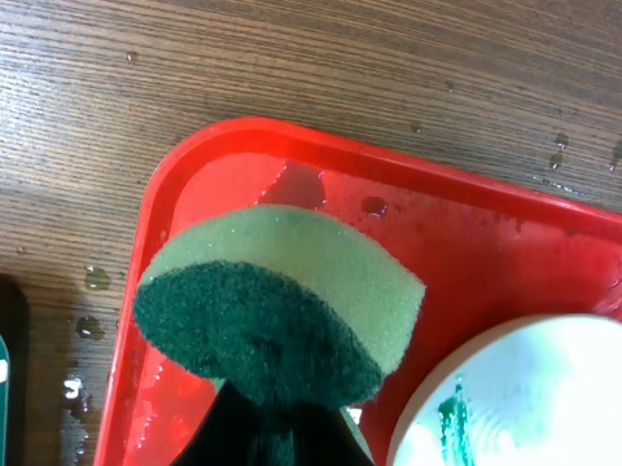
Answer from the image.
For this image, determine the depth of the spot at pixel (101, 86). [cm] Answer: ~16.9cm.
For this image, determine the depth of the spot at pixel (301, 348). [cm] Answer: ~7.1cm.
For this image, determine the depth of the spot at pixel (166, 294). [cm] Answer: ~7.6cm.
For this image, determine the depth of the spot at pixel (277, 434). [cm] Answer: ~7.5cm.
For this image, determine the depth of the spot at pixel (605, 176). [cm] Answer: ~24.5cm.
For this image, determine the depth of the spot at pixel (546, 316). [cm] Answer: ~25.1cm.
